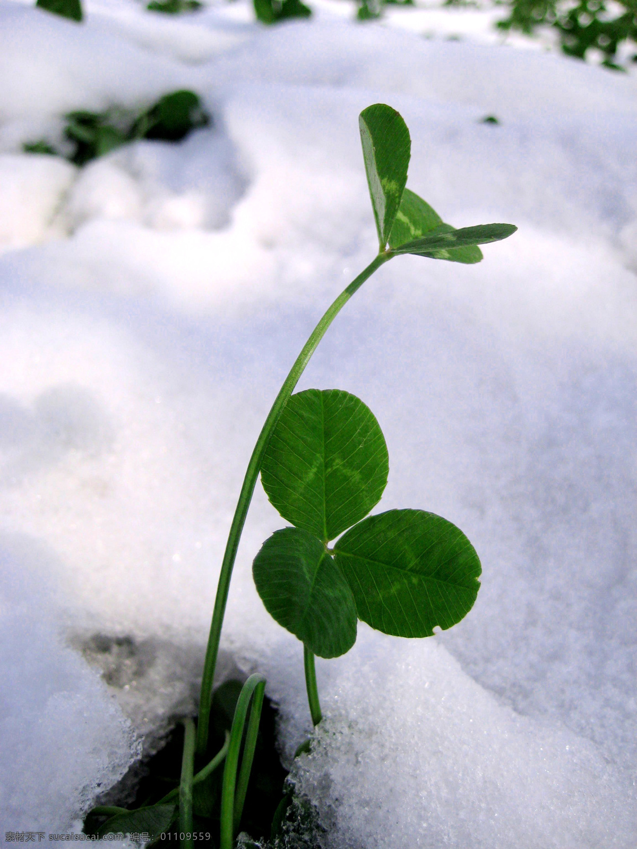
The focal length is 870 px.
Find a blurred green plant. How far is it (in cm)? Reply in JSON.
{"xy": [126, 127], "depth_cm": 28.5}
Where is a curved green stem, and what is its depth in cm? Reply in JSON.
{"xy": [248, 496], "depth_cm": 14.3}
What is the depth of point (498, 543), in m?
0.180
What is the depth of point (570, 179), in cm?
24.1
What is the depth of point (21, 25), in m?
0.283
